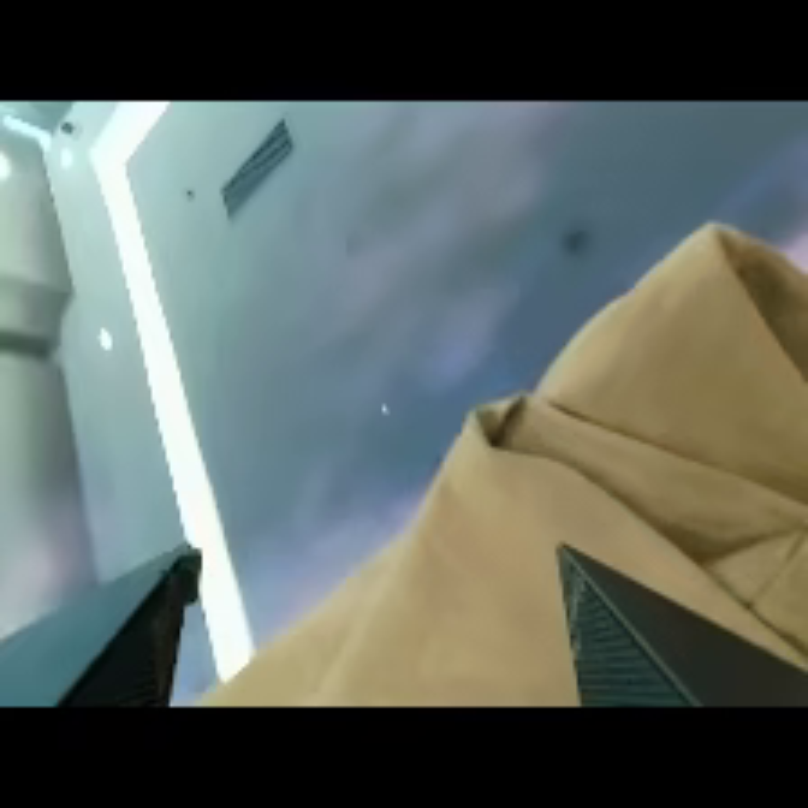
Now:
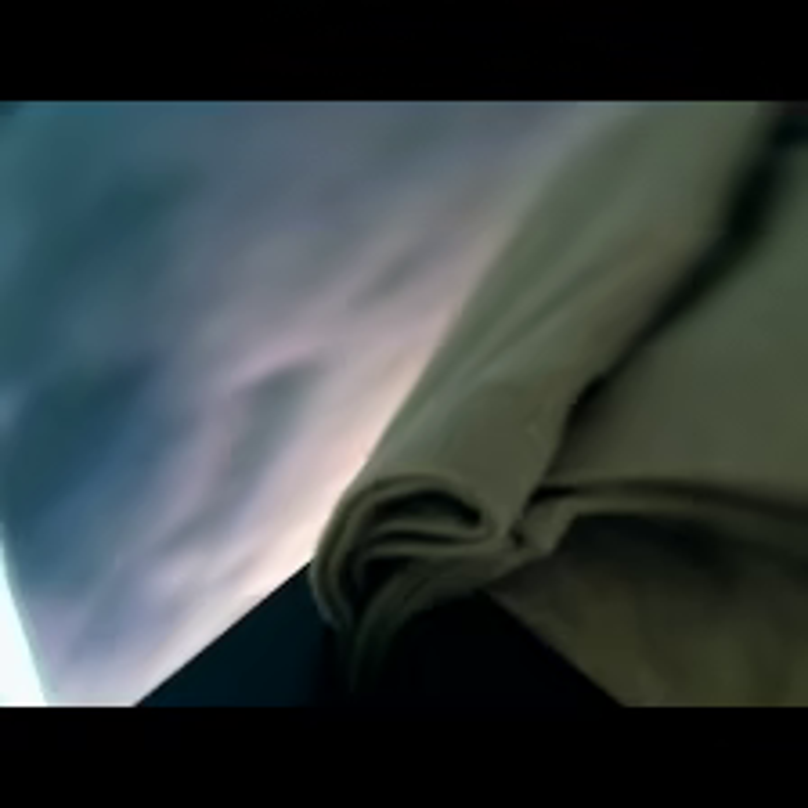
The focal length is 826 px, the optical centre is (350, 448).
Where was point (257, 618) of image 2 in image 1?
on the gripper
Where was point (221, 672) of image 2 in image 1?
on the gripper
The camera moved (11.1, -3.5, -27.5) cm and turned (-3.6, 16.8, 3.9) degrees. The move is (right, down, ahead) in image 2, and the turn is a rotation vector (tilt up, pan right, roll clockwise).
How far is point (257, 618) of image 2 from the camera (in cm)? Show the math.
Same point in image 1: it moves with the camera, so can't triangulate
Estimated depth: about 12.8 cm
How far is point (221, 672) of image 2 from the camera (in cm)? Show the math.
Same point in image 1: it moves with the camera, so can't triangulate
Estimated depth: about 11.2 cm
